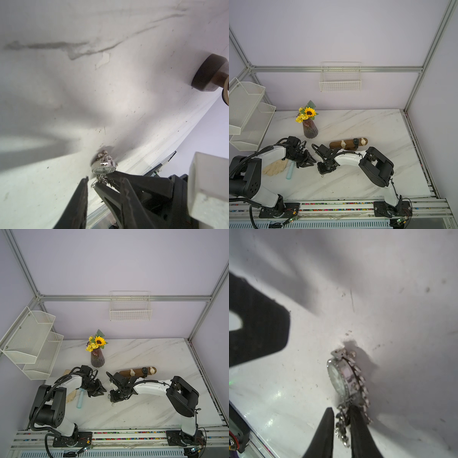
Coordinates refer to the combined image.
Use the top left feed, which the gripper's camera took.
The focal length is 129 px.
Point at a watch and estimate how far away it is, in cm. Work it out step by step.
Pixel: (103, 168)
Edges: (92, 172), (112, 157)
Size in the image = √((112 − 92)² + (172 − 157)²) = 25 px
Physical size ≈ 2.6 cm
Distance from the camera = focal length × physical size / size in the image = 129 × 2.6 / 25 = 13.4 cm
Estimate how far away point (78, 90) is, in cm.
7.2
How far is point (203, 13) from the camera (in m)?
0.106
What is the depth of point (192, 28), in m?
0.109
